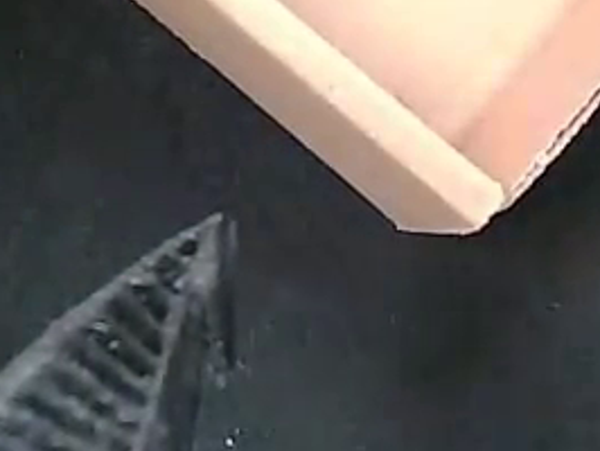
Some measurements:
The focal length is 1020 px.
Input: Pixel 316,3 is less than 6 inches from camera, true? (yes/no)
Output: No.
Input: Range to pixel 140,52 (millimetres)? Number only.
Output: 192
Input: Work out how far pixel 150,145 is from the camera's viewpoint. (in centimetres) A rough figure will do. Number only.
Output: 19
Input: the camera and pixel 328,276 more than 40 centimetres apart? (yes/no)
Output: No.
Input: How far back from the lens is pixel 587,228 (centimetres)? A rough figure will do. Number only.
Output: 20
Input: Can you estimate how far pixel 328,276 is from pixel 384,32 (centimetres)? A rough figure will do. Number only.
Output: 5
